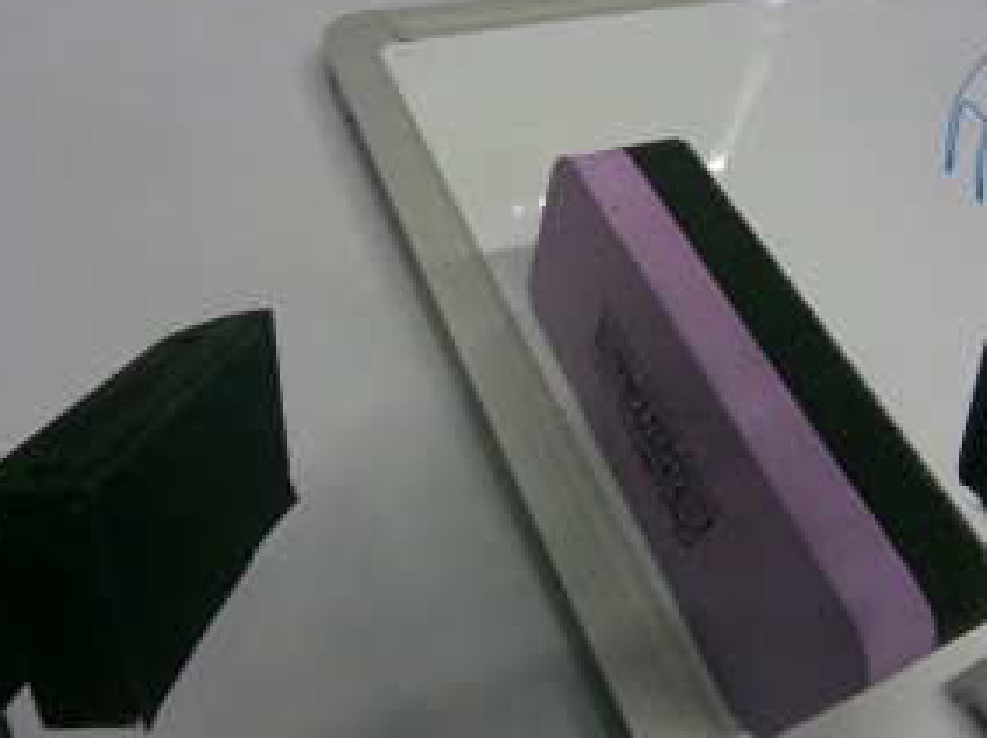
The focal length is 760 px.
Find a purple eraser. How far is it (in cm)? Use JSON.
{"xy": [803, 603], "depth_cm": 11.3}
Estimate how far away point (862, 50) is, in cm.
29.1
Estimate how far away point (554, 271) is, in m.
0.173
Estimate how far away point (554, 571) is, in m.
0.159
